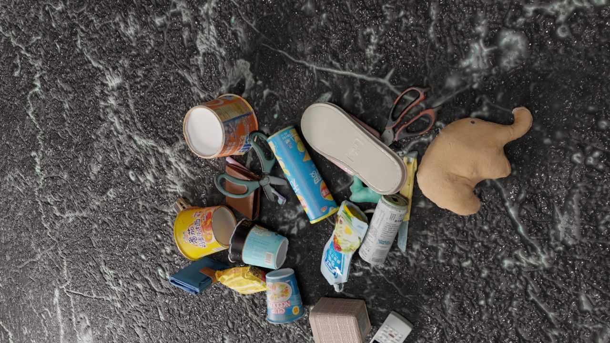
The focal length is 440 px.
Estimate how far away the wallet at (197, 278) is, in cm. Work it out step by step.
Opposite edges: (169, 281), (230, 267)
Real size ≈ 16.6 cm
Apparent size = √((230 - 169)² + (281 - 267)²) = 63 px
Distance from the camera = focal length · real size / apparent size = 440 · 16.6 / 63 = 115.9 cm
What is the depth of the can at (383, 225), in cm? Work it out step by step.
Opposite edges: (397, 193), (368, 262)
Real size ≈ 15.3 cm
Apparent size = √((397 - 368)² + (262 - 193)²) = 75 px
Distance from the camera = focal length · real size / apparent size = 440 · 15.3 / 75 = 89.8 cm
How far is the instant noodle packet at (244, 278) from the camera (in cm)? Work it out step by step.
Opposite edges: (216, 279), (266, 273)
Real size ≈ 12.8 cm
Apparent size = √((266 - 216)² + (279 - 273)²) = 50 px
Distance from the camera = focal length · real size / apparent size = 440 · 12.8 / 50 = 112.6 cm
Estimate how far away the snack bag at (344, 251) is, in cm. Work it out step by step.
Opposite edges: (358, 207), (328, 282)
Real size ≈ 17.8 cm
Apparent size = √((358 - 328)² + (282 - 207)²) = 81 px
Distance from the camera = focal length · real size / apparent size = 440 · 17.8 / 81 = 96.7 cm
